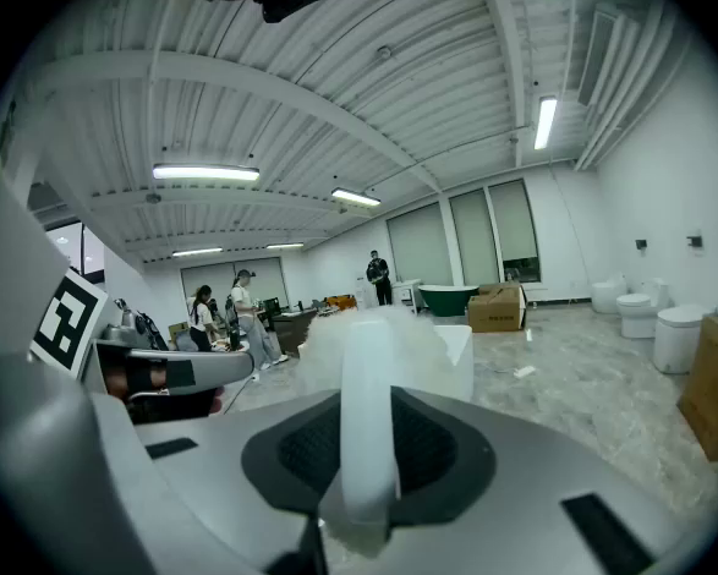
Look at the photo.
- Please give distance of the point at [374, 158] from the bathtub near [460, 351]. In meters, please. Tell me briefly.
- Roughly 2.97 m in a straight line.
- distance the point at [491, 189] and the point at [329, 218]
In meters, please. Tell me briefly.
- Around 4.08 m, point to point.
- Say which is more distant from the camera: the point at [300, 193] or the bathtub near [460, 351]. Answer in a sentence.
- The point at [300, 193] is further away.
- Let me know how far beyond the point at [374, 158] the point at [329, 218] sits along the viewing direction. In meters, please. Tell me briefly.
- Around 2.44 m deeper.
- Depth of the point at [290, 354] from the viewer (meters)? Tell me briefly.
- Around 3.09 m.
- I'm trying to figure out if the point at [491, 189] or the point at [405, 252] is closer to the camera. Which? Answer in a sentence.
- That's the point at [491, 189].
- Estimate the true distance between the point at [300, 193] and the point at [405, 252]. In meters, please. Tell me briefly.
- About 2.96 m, straight-line.
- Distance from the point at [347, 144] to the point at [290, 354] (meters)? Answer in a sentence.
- It comes to 3.43 m.
